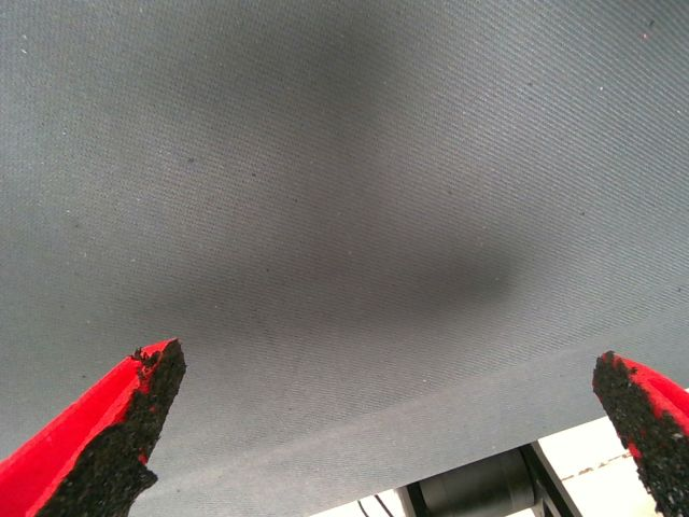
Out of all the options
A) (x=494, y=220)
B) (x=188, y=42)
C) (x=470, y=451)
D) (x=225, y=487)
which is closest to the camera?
(x=188, y=42)

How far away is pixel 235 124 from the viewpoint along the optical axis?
10.3cm

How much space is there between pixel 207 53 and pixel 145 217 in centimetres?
4.4

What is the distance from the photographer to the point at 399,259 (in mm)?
135

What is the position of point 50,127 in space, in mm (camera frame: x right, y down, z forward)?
(-69, -31, 95)

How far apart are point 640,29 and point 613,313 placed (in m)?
0.109

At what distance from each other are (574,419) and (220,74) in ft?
0.721

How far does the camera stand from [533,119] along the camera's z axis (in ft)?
0.395

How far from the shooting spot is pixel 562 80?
0.382 ft

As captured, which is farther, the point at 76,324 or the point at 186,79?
the point at 76,324

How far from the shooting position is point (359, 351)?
0.153m

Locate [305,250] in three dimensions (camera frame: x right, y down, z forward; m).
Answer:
(-0.014, -0.004, 0.126)

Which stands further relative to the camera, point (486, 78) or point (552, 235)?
point (552, 235)

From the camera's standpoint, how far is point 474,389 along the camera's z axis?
0.591ft

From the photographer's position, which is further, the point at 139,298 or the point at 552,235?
the point at 552,235

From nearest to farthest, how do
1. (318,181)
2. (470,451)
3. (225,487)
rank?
(318,181), (225,487), (470,451)

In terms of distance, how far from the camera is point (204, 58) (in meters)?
0.095

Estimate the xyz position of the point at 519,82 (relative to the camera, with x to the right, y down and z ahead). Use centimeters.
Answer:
(4.6, -5.0, 11.4)

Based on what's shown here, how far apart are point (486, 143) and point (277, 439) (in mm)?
135

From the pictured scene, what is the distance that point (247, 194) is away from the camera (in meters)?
0.113

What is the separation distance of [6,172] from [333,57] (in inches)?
3.23

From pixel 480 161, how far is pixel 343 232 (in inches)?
1.79

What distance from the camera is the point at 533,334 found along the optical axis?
0.170m
